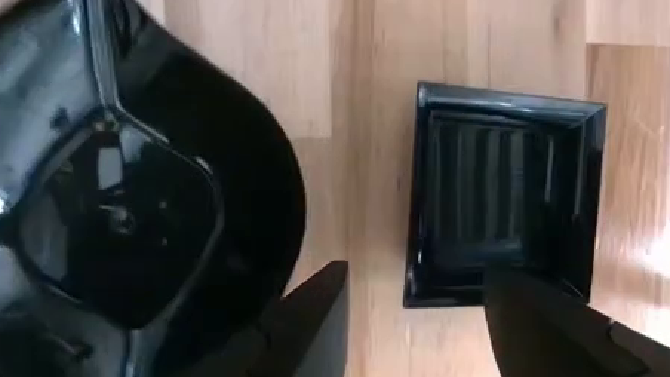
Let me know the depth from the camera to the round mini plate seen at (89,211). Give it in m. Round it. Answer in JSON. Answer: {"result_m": 0.12}
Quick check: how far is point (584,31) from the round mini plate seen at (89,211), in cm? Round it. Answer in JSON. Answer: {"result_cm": 16}
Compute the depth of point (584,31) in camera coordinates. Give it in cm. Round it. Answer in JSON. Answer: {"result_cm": 15}
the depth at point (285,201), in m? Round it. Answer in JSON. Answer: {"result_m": 0.11}
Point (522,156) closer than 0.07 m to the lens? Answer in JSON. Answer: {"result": false}
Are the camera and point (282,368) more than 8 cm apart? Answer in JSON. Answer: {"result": false}
